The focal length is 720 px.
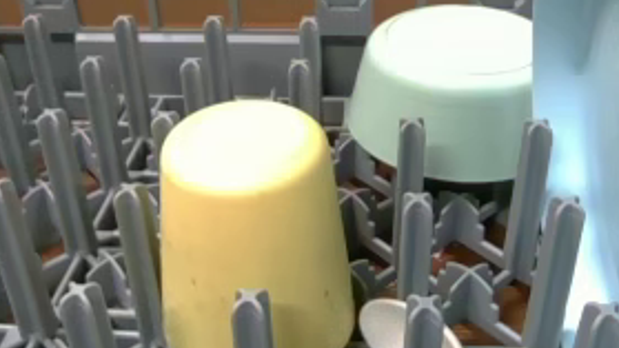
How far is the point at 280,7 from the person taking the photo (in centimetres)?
45.1

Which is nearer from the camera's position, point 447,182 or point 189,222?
point 189,222

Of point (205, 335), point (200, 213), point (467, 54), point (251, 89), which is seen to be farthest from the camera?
point (251, 89)

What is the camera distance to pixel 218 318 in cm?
24.9

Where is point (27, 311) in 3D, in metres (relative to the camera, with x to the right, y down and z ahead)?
(-0.115, 0.056, 0.302)

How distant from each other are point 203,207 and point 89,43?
279 millimetres

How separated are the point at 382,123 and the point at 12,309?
7.19 inches

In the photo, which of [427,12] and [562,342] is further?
[427,12]

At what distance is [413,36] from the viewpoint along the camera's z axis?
356 millimetres

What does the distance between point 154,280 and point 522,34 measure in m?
0.21

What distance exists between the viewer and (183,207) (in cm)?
23.4

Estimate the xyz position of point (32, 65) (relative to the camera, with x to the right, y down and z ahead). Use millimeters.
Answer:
(-176, -70, 458)

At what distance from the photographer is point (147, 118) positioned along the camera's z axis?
0.45 metres

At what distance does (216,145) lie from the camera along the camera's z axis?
9.44 inches

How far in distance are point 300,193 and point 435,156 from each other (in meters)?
0.12

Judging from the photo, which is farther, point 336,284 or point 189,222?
point 336,284

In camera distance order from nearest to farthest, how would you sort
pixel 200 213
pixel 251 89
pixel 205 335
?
1. pixel 200 213
2. pixel 205 335
3. pixel 251 89

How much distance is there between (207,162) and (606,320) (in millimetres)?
130

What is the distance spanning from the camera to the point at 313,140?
240mm

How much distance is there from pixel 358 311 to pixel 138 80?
0.718ft

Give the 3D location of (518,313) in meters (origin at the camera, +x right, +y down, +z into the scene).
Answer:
(0.094, 0.063, 0.327)

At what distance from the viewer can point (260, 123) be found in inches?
9.83

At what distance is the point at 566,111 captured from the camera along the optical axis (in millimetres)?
297
